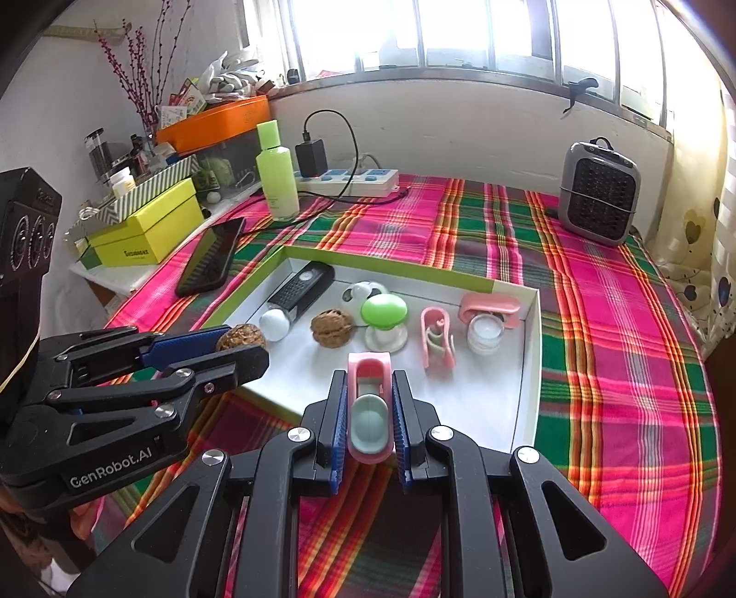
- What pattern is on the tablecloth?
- Colourful plaid
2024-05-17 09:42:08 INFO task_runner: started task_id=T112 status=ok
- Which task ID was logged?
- The logged task ID is T112.
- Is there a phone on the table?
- Yes, a black one
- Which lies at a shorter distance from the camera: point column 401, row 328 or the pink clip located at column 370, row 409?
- Looking at point column 401, row 328 and the pink clip located at column 370, row 409, what sits nearer the lens is the pink clip located at column 370, row 409.
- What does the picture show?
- Black robotic grippers hold a pink clip and a walnut over a shallow white box of small items on a table by a window.
